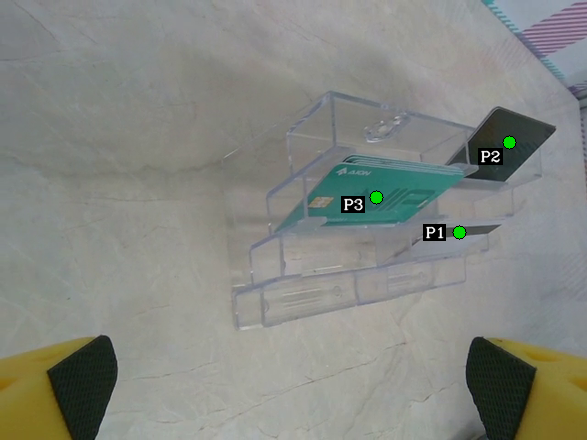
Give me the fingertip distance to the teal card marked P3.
10.6 cm
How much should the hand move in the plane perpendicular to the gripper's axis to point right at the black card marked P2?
13.6 cm to the right, 1.9 cm up
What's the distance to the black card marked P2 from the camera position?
22.1 cm
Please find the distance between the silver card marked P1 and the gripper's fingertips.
19.2 cm
